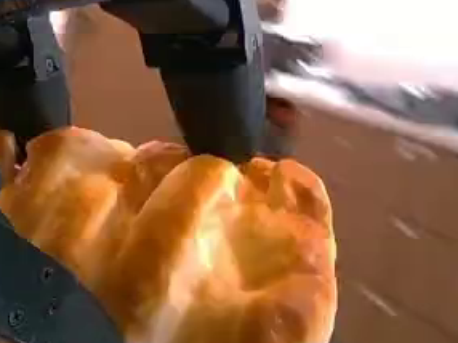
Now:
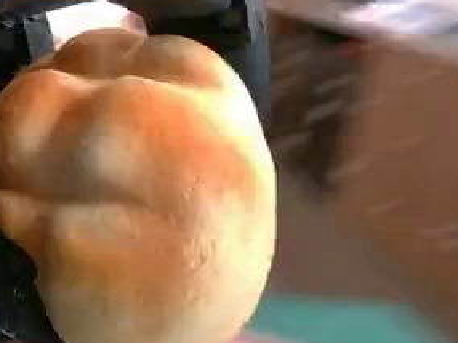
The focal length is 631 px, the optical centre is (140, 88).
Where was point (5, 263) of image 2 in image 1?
on the gripper
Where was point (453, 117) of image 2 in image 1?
[380, 180]
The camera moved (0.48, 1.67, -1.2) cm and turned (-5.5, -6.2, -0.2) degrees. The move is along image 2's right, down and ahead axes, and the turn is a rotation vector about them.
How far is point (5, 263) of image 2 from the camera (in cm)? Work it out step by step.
In image 1: it moves with the camera, so can't triangulate
Depth by eye ≈ 9.6 cm
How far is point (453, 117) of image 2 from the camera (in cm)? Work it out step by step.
In image 1: (380, 180)
Lens distortion: small
Corrected for the turn = (380, 180) rotated by (5.5, 6.2, 0.2) degrees = (459, 123)
Parallax in x = 459 - 453 = 6 px, too small to triangulate
Depth by eye ≈ 195.8 cm
